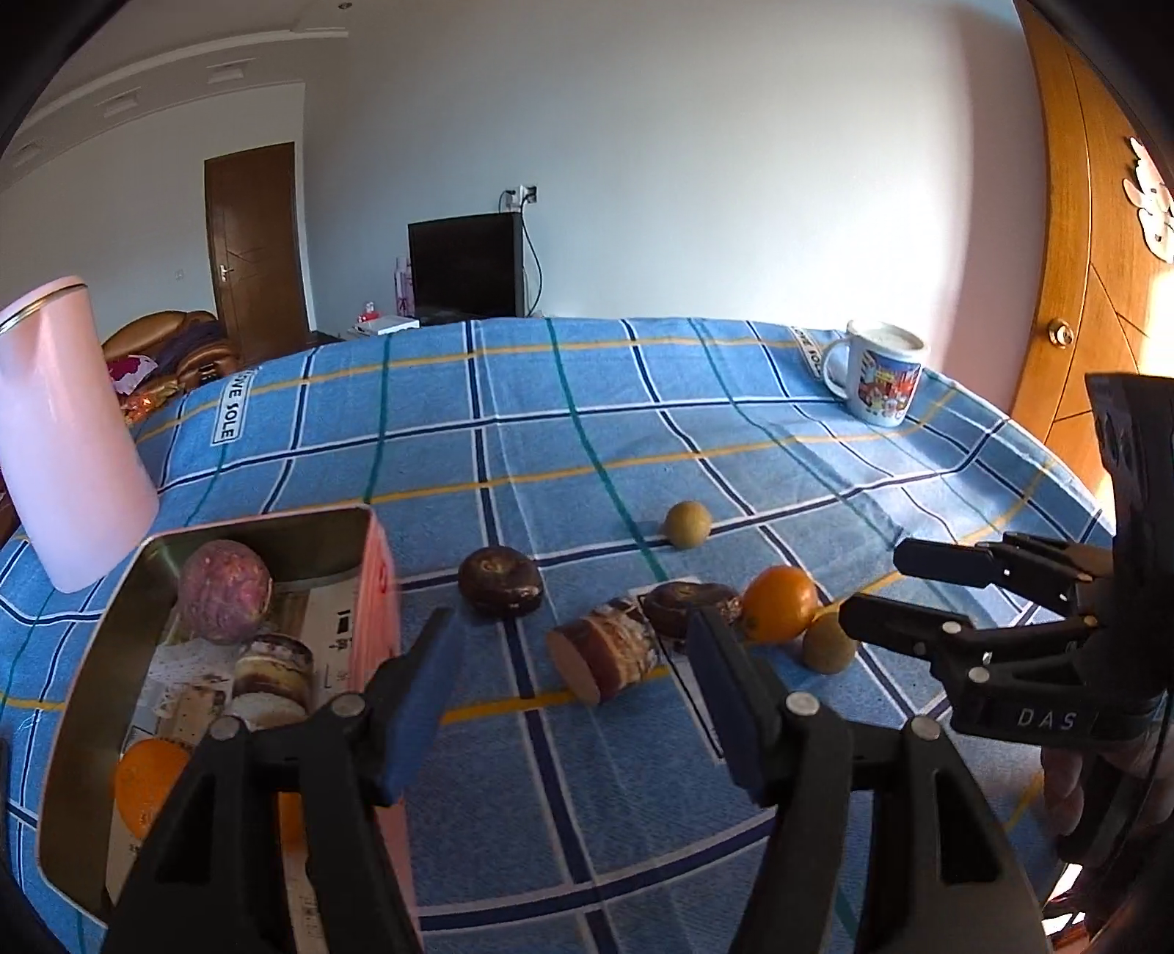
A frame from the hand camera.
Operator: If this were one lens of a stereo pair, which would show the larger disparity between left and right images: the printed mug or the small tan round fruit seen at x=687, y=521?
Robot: the small tan round fruit
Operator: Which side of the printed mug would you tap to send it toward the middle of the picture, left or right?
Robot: right
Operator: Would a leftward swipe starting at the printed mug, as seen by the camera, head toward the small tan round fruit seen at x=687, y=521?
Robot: yes
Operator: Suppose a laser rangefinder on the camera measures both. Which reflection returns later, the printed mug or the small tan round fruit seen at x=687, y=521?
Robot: the printed mug
